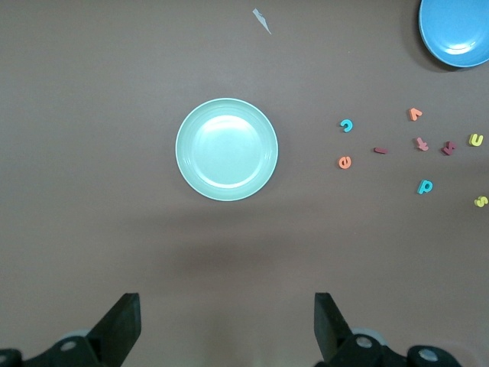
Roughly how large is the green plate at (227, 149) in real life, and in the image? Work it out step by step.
True size ≈ 19.9 cm
Opposite edges: (190, 113), (263, 186)
Apparent size = √((263 - 190)² + (186 - 113)²) = 103 px
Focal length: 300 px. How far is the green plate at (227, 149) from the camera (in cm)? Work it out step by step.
Depth = focal length · true size / apparent size = 300 · 19.9 / 103 = 58.0 cm
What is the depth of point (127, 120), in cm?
57.4
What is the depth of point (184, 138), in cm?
57.1
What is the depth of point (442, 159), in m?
0.634
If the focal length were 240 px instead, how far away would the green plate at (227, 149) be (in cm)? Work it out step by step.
Depth = focal length · true size / apparent size = 240 · 19.9 / 103 = 46.4 cm
